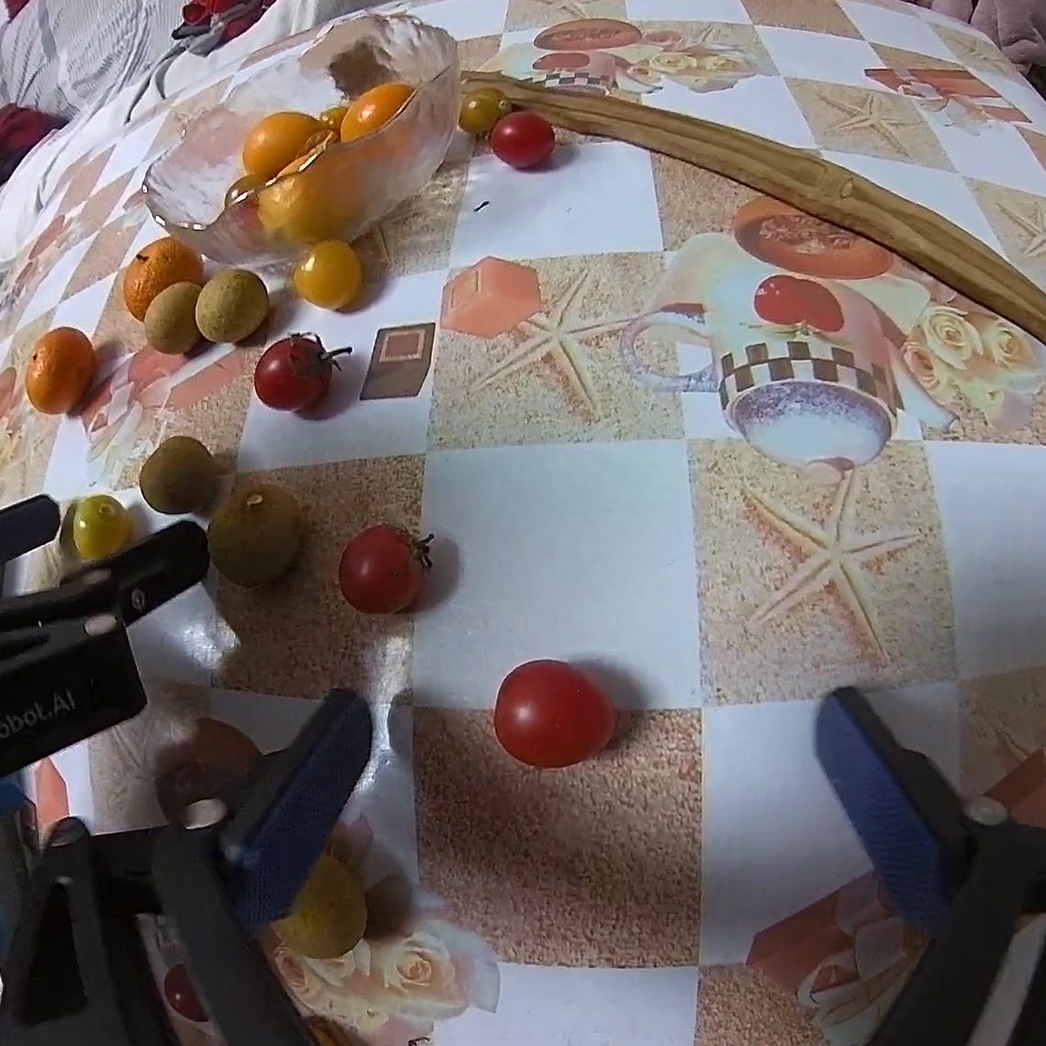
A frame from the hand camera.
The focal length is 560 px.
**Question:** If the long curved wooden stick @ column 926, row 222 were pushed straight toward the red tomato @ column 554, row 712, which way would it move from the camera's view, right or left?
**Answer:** Left

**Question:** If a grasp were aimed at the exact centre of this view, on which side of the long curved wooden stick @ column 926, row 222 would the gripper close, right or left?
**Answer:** Left

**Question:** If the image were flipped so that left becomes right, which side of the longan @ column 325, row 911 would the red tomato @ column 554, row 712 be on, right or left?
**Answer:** Left

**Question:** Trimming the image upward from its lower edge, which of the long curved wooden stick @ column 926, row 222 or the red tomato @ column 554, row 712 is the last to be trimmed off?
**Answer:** The long curved wooden stick

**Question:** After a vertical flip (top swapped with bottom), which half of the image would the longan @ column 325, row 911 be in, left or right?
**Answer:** Left

